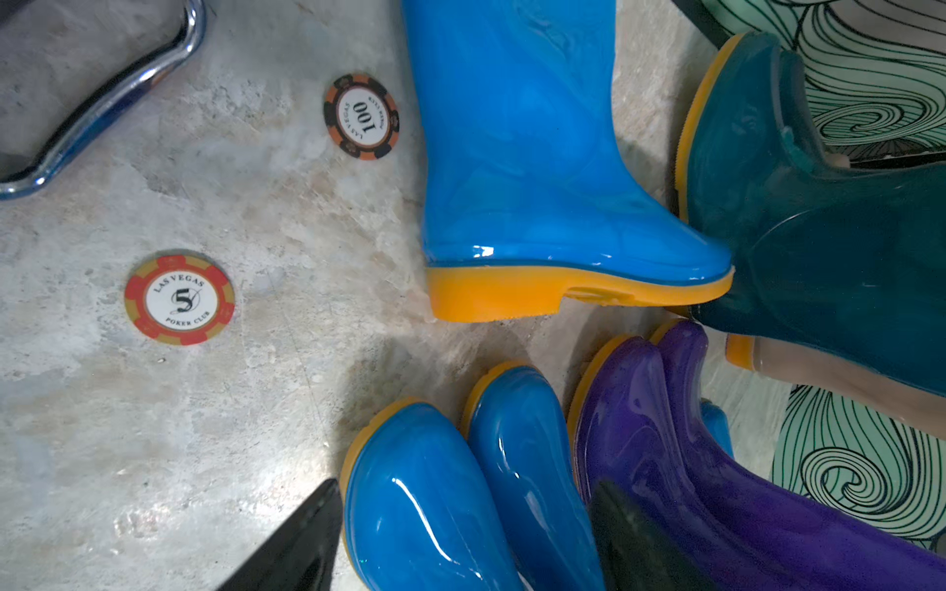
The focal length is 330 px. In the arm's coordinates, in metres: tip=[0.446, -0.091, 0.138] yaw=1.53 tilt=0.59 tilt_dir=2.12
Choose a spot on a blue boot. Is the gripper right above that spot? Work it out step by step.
Blue boot: at (514, 419)
Going straight down, the gripper lands at: (368, 359)
Offset right in the picture ~ 0.082 m
Offset up in the picture ~ -0.040 m
Picture right, in the arm's axes = (cos(yaw), sin(yaw)) = (cos(1.53), sin(1.53)) = (0.041, 0.999)
Picture up, in the arm's axes = (-sin(yaw), cos(yaw)) = (-0.999, 0.041)
Move = offset right * picture right + offset up * picture up = 0.082 * (0.041, 0.999) + (-0.040) * (-0.999, 0.041) = (0.043, 0.080) m
Target = tip + move = (0.446, -0.091) + (0.043, 0.080) = (0.489, -0.011) m
Length of the move = sqrt(0.043**2 + 0.080**2) = 0.091 m
Lined up (within 0.02 m)? 0.091 >= 0.02, so no
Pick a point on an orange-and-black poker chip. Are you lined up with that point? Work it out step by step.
Orange-and-black poker chip: at (362, 119)
Going straight down, the gripper lands at: (368, 359)
Offset right in the picture ~ 0.002 m
Offset up in the picture ~ 0.128 m
Picture right, in the arm's axes = (cos(yaw), sin(yaw)) = (cos(1.53), sin(1.53)) = (0.041, 0.999)
Picture up, in the arm's axes = (-sin(yaw), cos(yaw)) = (-0.999, 0.041)
Move = offset right * picture right + offset up * picture up = 0.002 * (0.041, 0.999) + 0.128 * (-0.999, 0.041) = (-0.128, 0.007) m
Target = tip + move = (0.446, -0.091) + (-0.128, 0.007) = (0.318, -0.084) m
Length of the move = sqrt((-0.128)**2 + 0.007**2) = 0.128 m
Lined up (within 0.02 m)? 0.128 >= 0.02, so no
